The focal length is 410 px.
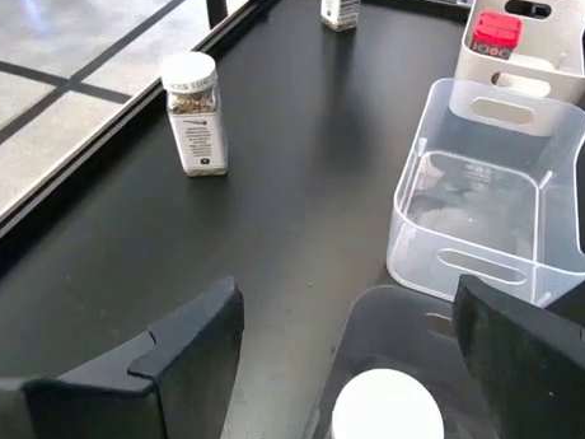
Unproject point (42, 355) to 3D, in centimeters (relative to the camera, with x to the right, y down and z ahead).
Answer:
(-18.5, 10.1, 30.9)

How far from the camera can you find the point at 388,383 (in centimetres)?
17.9

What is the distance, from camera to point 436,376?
286mm

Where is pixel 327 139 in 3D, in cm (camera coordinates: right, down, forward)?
(4.0, -9.1, 47.1)

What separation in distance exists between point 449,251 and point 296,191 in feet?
0.59

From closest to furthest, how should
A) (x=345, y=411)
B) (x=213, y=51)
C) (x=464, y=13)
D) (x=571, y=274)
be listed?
(x=345, y=411) < (x=571, y=274) < (x=213, y=51) < (x=464, y=13)

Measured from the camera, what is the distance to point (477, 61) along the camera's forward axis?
1.388 feet

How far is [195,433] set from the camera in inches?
2.83

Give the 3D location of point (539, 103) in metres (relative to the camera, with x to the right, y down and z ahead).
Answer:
(0.232, -0.109, 0.377)

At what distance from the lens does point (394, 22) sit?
2.157 feet

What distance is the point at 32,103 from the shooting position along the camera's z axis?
207.2 centimetres

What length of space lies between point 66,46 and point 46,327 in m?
2.62

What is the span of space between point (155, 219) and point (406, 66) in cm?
40.1

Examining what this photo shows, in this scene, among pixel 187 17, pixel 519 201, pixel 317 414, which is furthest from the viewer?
pixel 187 17

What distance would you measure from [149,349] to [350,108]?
0.48 m

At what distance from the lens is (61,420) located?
1.55 inches

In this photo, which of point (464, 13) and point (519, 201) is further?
point (464, 13)

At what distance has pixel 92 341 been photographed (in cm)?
31.6

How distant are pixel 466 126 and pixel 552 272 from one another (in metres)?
0.21

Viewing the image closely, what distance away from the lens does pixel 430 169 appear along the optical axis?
1.434 feet

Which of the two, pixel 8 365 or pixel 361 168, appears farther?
pixel 361 168

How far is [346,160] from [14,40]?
2.83 m

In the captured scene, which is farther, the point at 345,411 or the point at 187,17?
the point at 187,17
